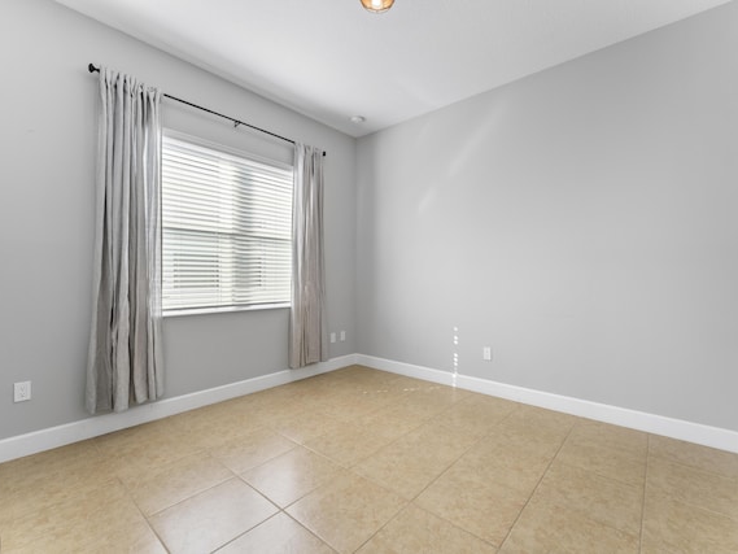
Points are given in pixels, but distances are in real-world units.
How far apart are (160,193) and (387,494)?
8.48ft

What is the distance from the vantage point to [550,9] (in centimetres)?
226

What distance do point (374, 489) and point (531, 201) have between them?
8.30ft

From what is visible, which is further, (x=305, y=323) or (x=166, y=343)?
(x=305, y=323)

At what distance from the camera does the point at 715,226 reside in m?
2.20

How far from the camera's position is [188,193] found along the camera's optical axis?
2955mm

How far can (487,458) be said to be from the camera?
2.09 meters

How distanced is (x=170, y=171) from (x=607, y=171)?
11.2 feet

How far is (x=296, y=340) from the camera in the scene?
3636mm

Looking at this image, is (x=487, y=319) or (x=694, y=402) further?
(x=487, y=319)

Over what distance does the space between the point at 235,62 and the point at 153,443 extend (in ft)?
9.70

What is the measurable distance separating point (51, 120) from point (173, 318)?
154 cm

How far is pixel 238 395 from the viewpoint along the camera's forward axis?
323 cm

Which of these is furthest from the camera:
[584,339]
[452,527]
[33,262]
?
[584,339]

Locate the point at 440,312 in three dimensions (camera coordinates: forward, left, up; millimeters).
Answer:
(3613, -749, -364)

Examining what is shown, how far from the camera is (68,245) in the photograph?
2364 mm

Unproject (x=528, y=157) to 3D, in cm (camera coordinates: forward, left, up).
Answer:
(299, -139, 104)

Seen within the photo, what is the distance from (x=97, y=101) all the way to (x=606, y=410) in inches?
169

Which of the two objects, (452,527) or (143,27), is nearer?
(452,527)

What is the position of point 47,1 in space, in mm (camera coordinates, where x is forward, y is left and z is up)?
(2295, 2069, 1773)

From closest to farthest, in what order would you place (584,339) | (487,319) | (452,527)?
(452,527) → (584,339) → (487,319)

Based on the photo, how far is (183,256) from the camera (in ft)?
9.59

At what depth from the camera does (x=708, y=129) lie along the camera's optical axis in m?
2.22
